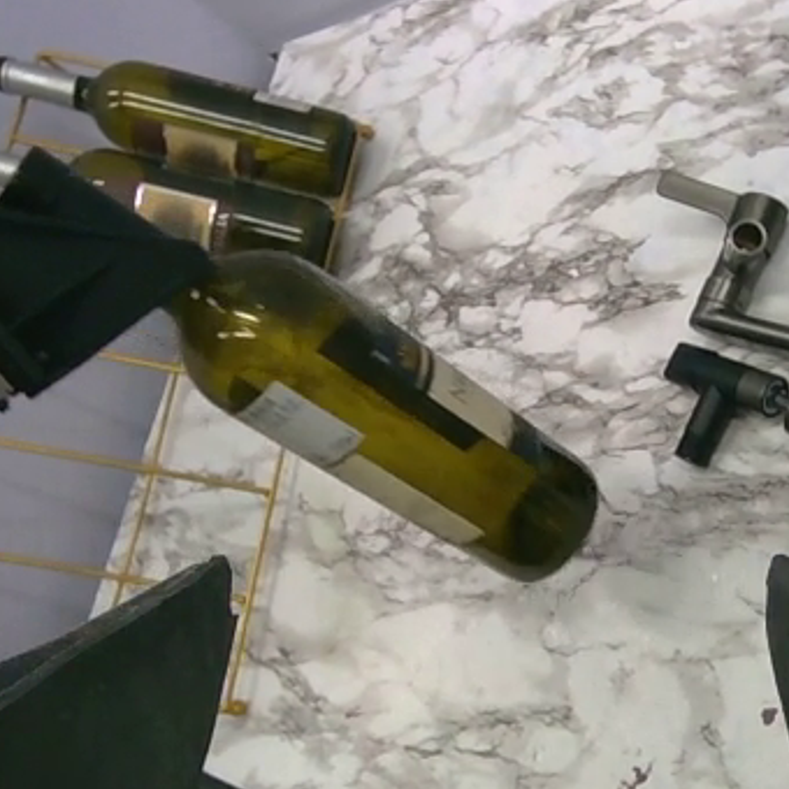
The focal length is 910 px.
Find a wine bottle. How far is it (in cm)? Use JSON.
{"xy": [284, 349], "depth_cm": 36.5}
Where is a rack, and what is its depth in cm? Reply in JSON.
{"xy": [114, 581], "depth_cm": 83.0}
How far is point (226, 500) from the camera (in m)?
0.771
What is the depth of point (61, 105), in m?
0.751
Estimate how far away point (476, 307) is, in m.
0.671
